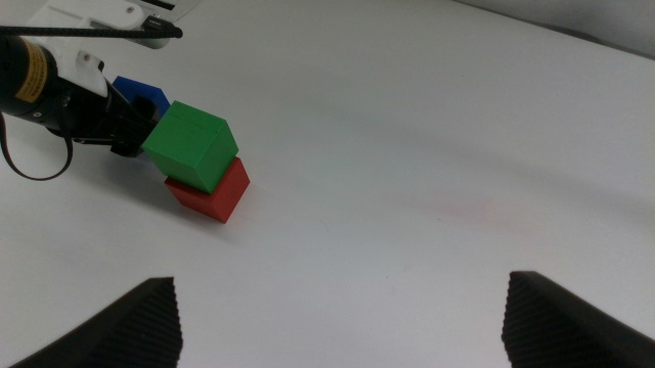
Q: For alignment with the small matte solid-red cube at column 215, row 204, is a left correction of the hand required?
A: Yes.
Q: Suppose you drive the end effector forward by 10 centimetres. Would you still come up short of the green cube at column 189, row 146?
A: Yes.
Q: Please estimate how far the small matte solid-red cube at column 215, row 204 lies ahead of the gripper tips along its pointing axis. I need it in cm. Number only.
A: 28.7
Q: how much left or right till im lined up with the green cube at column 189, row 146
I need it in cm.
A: 12.0 to the left
